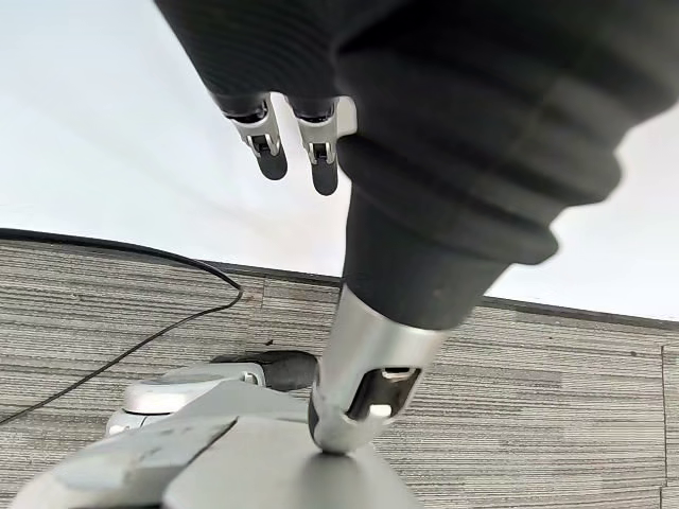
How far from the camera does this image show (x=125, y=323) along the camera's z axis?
0.540m

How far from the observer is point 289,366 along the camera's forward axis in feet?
1.815

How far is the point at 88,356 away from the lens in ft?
1.716

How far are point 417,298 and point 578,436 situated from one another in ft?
2.833

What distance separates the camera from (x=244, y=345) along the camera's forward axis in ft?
1.874

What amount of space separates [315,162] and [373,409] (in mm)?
152

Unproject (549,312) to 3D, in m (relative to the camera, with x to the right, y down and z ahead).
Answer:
(0.440, 0.088, 0.719)

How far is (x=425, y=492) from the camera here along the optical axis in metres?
0.607

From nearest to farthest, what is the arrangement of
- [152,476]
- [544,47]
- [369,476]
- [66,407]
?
[544,47], [152,476], [369,476], [66,407]

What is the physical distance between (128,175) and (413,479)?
2.096ft

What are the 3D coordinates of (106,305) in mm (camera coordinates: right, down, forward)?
(-383, 55, 538)

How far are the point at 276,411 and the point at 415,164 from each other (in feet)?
0.359

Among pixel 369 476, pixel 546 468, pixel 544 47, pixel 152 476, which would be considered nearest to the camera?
pixel 544 47

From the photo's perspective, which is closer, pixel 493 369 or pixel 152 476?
pixel 152 476

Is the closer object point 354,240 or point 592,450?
point 354,240

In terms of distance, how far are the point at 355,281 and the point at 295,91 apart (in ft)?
0.184

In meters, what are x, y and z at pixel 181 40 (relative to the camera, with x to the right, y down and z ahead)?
(-0.037, -0.052, 0.076)

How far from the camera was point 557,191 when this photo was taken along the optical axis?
0.051 m

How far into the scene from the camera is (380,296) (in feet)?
0.207

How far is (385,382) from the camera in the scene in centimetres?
7.1

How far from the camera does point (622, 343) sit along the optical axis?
0.753m

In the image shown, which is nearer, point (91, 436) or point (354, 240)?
point (354, 240)

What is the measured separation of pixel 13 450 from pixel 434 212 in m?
0.718
